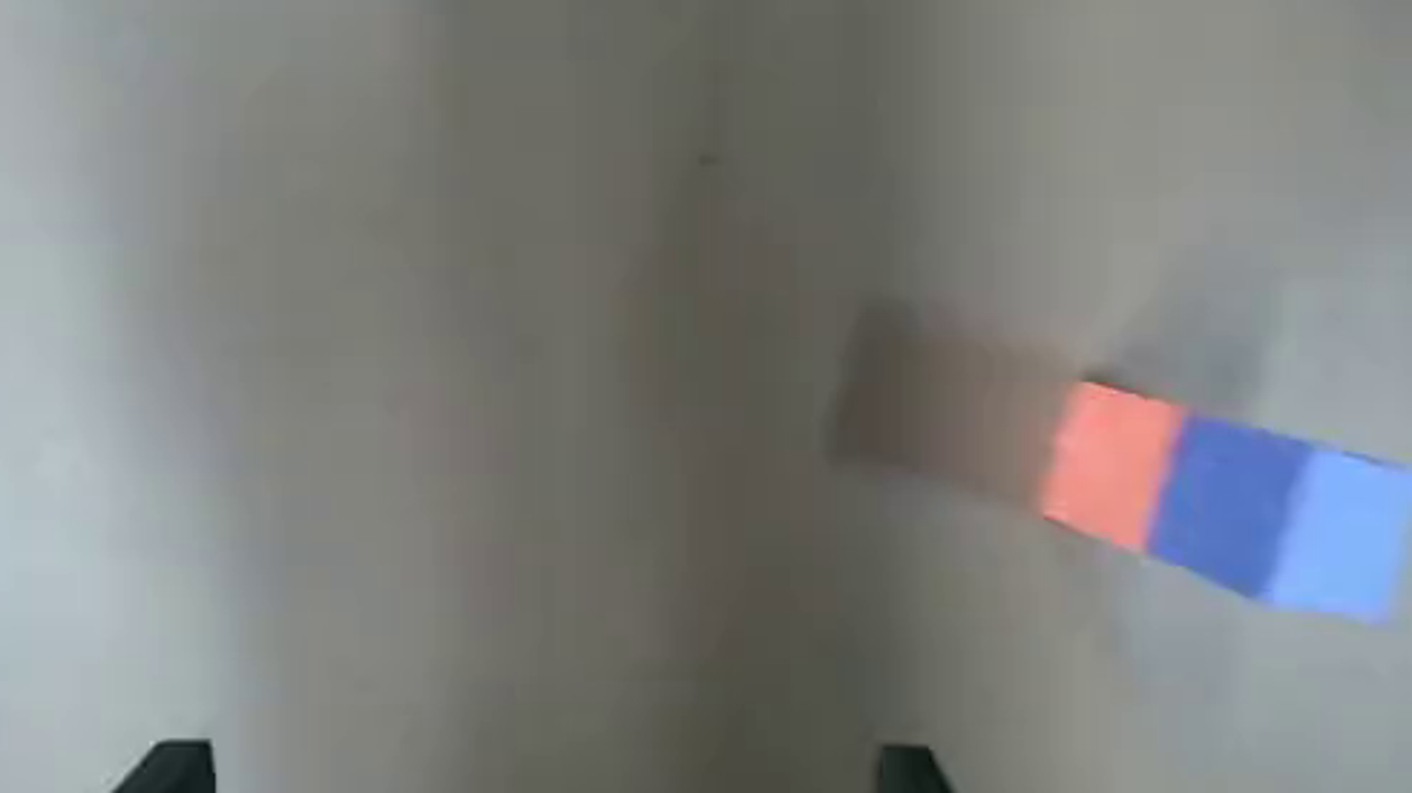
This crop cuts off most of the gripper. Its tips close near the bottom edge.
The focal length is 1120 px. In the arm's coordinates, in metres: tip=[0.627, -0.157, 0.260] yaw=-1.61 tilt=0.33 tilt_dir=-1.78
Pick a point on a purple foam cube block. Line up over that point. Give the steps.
Purple foam cube block: at (1358, 504)
Where the gripper would land: (367, 414)
Error right in the image: about 0.339 m
Error up in the image: about -0.035 m
Image right, in the arm's axes = (cos(yaw), sin(yaw)) = (cos(-1.61), sin(-1.61)) = (-0.039, -0.999)
Image up, in the arm's axes = (-sin(yaw), cos(yaw)) = (0.999, -0.039)
Move = error right * image right + error up * image up = 0.339 * (-0.039, -0.999) + (-0.035) * (0.999, -0.039) = (-0.048, -0.337) m
Target = tip + move = (0.627, -0.157) + (-0.048, -0.337) = (0.579, -0.494) m
Distance to move = sqrt((-0.048)^2 + (-0.337)^2) = 0.340 m
Lined up to begin with (within 0.02 m)? 0.340 >= 0.02, so no
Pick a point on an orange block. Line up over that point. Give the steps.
Orange block: at (1114, 441)
Where the gripper would land: (367, 414)
Error right in the image: about 0.309 m
Error up in the image: about -0.028 m
Image right, in the arm's axes = (cos(yaw), sin(yaw)) = (cos(-1.61), sin(-1.61)) = (-0.039, -0.999)
Image up, in the arm's axes = (-sin(yaw), cos(yaw)) = (0.999, -0.039)
Move = error right * image right + error up * image up = 0.309 * (-0.039, -0.999) + (-0.028) * (0.999, -0.039) = (-0.040, -0.308) m
Target = tip + move = (0.627, -0.157) + (-0.040, -0.308) = (0.587, -0.465) m
Distance to move = sqrt((-0.040)^2 + (-0.308)^2) = 0.311 m
Lined up to begin with (within 0.02 m)? 0.311 >= 0.02, so no
